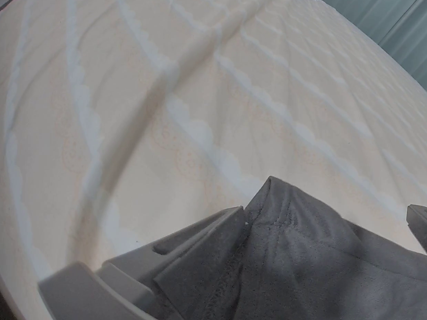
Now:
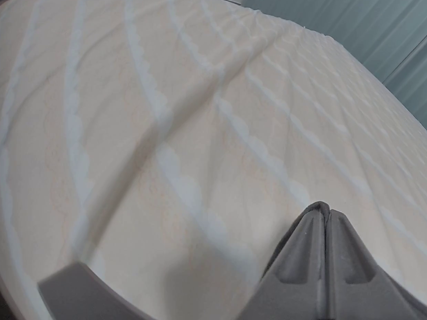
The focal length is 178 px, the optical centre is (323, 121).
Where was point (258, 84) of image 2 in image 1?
[255, 42]
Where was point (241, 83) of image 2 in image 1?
[239, 42]
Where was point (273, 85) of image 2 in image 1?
[269, 43]
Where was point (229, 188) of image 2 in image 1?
[238, 129]
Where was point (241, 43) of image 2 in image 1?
[234, 8]
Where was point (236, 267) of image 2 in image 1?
[250, 198]
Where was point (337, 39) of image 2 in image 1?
[328, 3]
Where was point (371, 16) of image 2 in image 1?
out of view
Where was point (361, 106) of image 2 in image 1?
[357, 63]
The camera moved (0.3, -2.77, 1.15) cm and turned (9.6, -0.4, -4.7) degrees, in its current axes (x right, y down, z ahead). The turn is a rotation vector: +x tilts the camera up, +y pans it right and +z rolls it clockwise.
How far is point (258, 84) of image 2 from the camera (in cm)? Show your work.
Same point in image 1: (255, 42)
Lens distortion: too large to triangulate
Depth ≈ 23.7 cm
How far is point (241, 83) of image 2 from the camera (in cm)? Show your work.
Same point in image 1: (239, 42)
Lens distortion: too large to triangulate
Depth ≈ 21.3 cm
